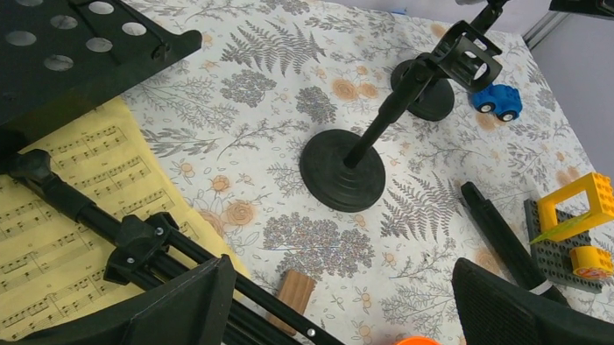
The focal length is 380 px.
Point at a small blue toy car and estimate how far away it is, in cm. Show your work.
Position in the image: (497, 100)
Opposite edges: (492, 111), (502, 85)
Apparent size = sqrt((502 - 492)**2 + (111 - 85)**2) = 28 px
Real size ~ 4.9 cm
Distance from the camera = focal length * real size / apparent size = 380 * 4.9 / 28 = 66.5 cm
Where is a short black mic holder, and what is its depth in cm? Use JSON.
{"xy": [342, 170], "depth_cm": 45.1}
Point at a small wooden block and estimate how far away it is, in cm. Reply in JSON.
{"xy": [299, 285], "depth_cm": 37.9}
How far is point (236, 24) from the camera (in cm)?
50.8
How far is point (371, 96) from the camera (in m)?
0.557
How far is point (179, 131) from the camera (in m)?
0.411
